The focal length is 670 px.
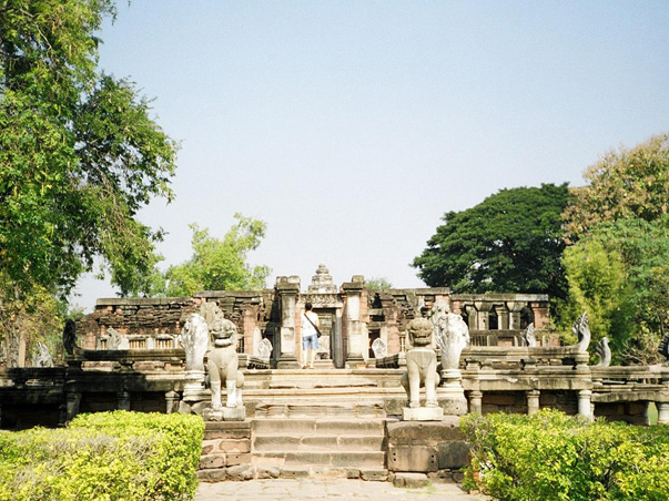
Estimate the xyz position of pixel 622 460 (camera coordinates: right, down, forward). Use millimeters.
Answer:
(2084, 1519, 4860)

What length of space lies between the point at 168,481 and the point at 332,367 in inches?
769

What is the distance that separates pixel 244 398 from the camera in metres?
14.5

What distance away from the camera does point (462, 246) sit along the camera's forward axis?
45961mm

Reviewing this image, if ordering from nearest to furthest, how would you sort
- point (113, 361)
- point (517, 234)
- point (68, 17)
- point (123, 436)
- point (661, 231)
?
point (123, 436)
point (68, 17)
point (113, 361)
point (661, 231)
point (517, 234)

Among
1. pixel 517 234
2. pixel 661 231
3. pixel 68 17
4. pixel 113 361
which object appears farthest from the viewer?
pixel 517 234

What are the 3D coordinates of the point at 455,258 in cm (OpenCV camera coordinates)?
(827, 57, 4605)

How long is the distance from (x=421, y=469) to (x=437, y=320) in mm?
5465

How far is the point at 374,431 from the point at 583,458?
22.5ft

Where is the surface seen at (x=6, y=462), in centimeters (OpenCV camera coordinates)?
(-226, 146, 460)

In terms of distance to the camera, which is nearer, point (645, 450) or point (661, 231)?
point (645, 450)

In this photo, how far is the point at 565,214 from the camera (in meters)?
39.5

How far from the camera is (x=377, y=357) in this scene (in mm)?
23981

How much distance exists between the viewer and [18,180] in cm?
1305

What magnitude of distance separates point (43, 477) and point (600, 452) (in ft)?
13.1

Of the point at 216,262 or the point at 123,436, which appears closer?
the point at 123,436

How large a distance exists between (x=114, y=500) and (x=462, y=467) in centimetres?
575

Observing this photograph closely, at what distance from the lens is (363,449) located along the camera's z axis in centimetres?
1120

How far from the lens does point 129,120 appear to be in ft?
55.9

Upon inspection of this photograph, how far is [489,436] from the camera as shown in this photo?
292 inches

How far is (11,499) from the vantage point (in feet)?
12.9

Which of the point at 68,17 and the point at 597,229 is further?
the point at 597,229

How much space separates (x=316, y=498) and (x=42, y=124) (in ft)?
30.0
